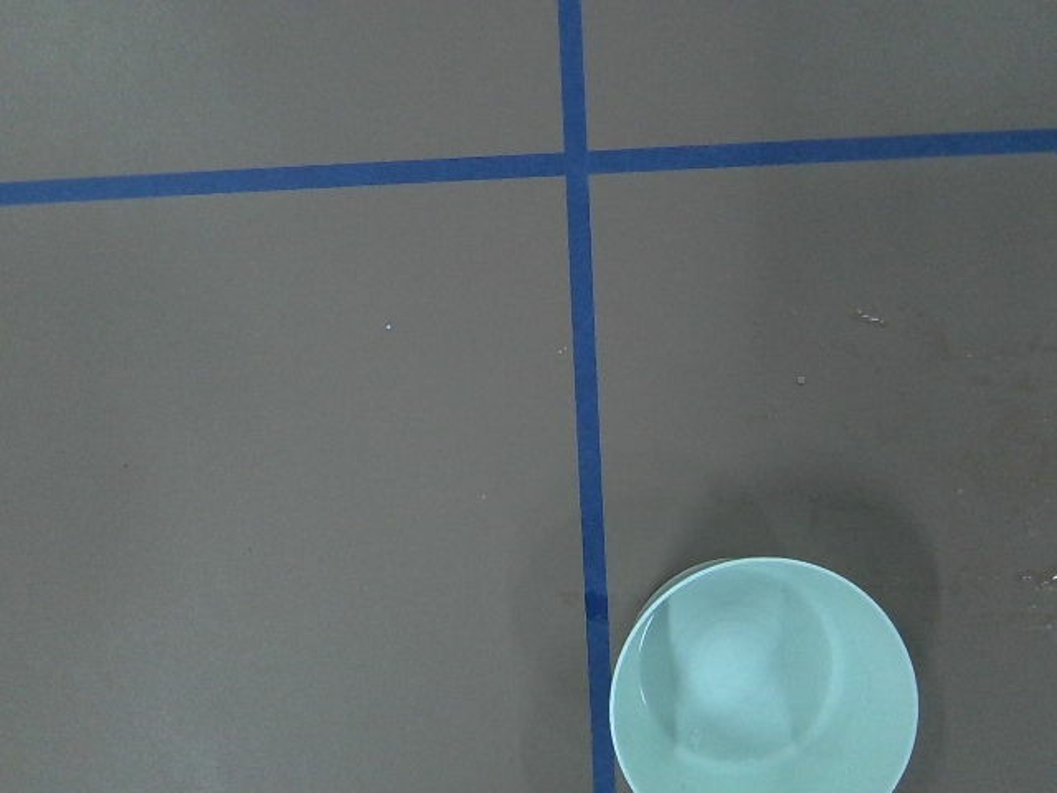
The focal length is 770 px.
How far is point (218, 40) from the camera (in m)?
0.340
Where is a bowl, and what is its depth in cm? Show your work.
Location: (765, 676)
Edge pixels: (615, 675), (914, 675)
Size in the image = 914 − 615 = 299 px
Actual size ≈ 12.2 cm
Distance = focal length × actual size ÷ size in the image = 770 × 12.2 ÷ 299 = 31.4 cm
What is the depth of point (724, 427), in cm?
34.5
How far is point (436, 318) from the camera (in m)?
0.345
